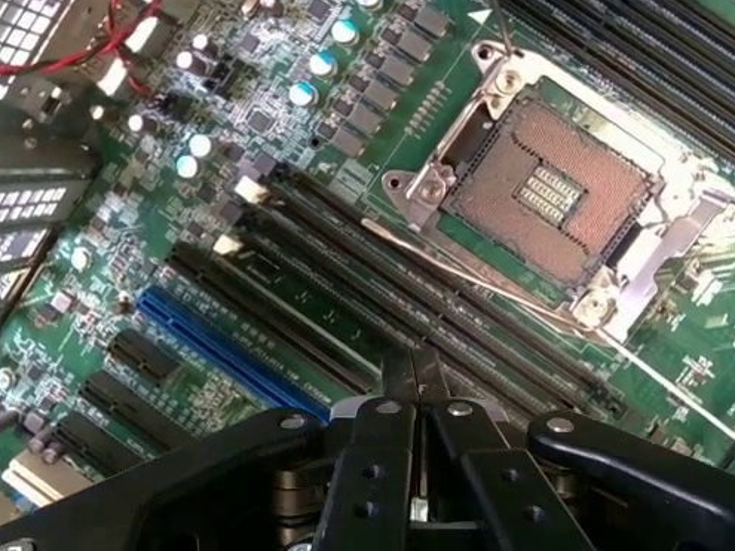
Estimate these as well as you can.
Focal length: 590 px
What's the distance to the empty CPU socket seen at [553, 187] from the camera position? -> ~8.2 inches
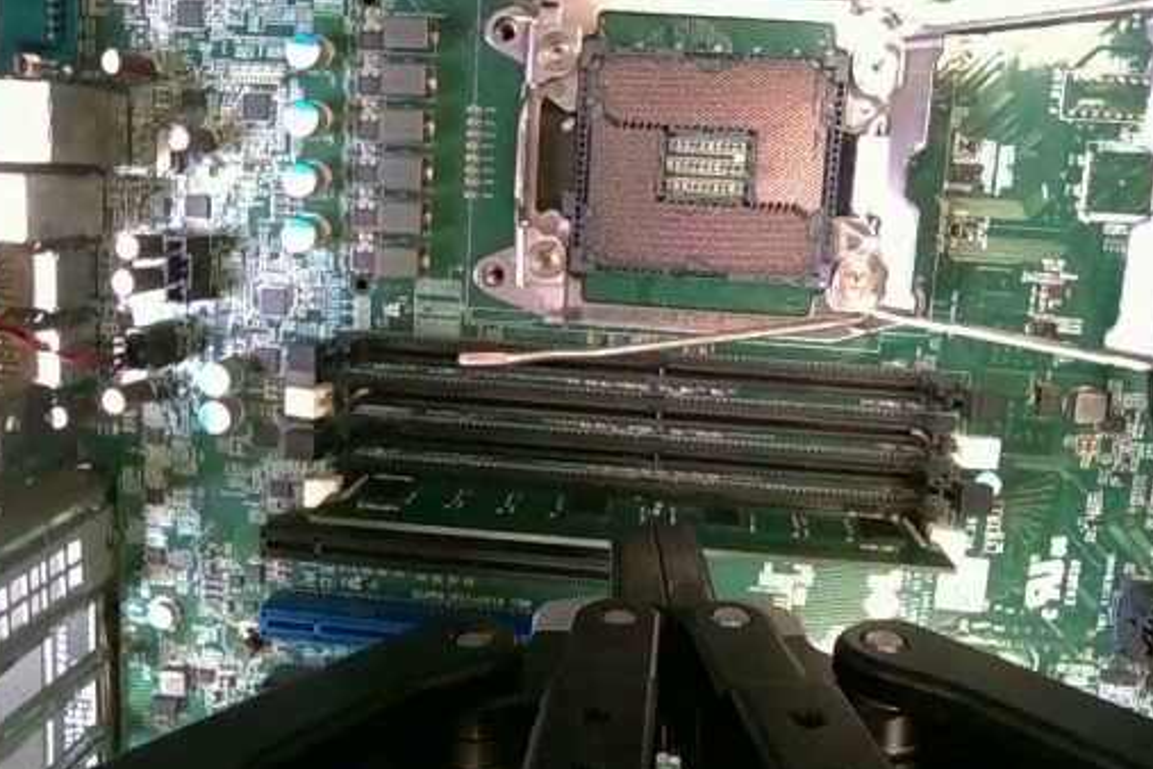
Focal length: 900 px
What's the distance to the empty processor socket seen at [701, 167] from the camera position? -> ~8.0 inches
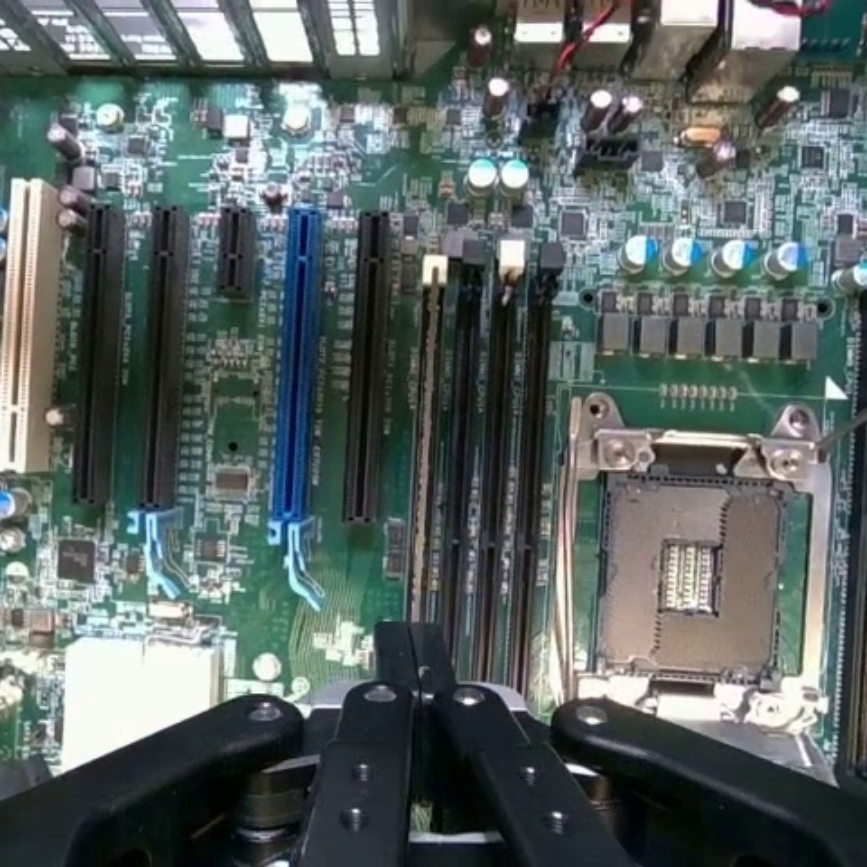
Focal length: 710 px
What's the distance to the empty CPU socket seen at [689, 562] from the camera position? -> ~8.0 inches
